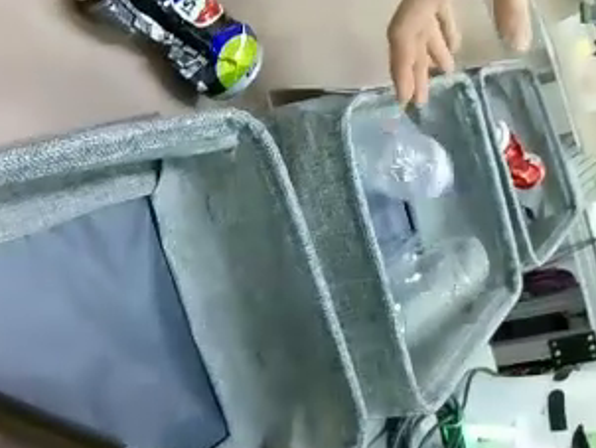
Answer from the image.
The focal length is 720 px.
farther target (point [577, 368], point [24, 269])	point [577, 368]
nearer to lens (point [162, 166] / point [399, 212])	point [162, 166]
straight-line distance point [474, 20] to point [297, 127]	67.9 centimeters
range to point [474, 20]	103.5 centimeters
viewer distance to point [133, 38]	46.1 centimeters
